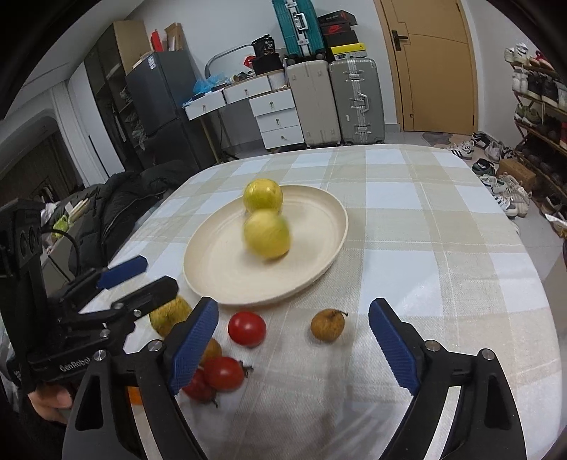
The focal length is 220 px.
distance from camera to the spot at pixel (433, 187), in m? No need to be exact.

approx. 0.27m

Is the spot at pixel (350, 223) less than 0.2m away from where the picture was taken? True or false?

false

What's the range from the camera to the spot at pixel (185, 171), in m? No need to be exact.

approx. 0.88m

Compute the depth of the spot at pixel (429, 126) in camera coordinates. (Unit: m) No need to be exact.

approx. 1.59m

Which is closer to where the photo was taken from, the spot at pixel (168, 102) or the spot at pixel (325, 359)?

the spot at pixel (325, 359)

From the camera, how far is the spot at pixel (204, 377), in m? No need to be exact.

approx. 0.13m

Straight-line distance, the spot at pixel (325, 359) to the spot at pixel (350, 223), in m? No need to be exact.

approx. 0.16m

